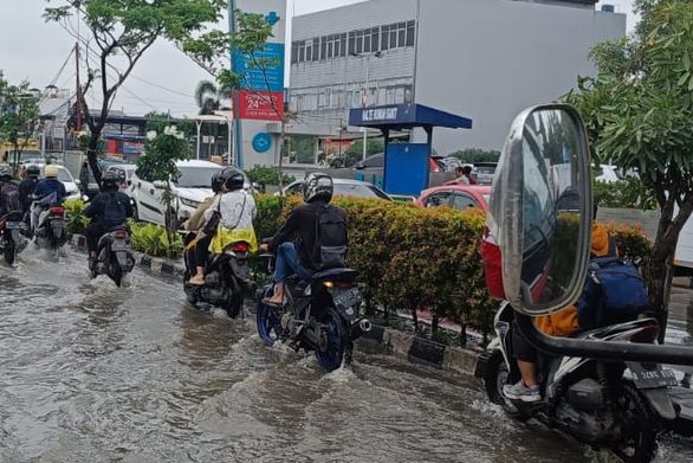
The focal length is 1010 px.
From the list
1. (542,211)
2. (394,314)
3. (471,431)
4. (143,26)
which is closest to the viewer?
(542,211)

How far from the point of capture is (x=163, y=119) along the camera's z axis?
17.6 meters

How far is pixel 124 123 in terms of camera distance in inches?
2214

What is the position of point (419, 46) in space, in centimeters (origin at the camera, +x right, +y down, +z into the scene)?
(345, -887, 4902)

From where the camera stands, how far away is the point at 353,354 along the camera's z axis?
29.6 feet

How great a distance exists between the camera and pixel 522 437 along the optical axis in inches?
267

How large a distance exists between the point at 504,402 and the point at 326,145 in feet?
152

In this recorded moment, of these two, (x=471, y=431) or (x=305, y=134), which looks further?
(x=305, y=134)

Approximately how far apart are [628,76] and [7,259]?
10021 mm

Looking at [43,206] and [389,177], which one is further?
[389,177]

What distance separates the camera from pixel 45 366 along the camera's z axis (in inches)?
317

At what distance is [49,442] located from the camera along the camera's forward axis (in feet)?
19.6

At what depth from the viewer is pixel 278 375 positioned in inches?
321

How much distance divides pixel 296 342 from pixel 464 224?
5.79 ft

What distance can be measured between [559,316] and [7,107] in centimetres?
3320

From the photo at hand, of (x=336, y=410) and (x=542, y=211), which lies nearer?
(x=542, y=211)

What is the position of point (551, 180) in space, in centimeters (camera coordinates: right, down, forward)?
(39, -10, 201)

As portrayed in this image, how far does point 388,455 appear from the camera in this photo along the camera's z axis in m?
6.20

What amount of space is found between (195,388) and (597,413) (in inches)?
117

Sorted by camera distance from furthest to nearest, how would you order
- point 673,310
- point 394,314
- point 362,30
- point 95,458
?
1. point 362,30
2. point 673,310
3. point 394,314
4. point 95,458

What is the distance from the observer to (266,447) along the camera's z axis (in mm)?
6218

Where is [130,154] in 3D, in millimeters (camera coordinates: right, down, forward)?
(-11514, -4091, 53172)

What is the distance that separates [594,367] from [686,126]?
2133 millimetres
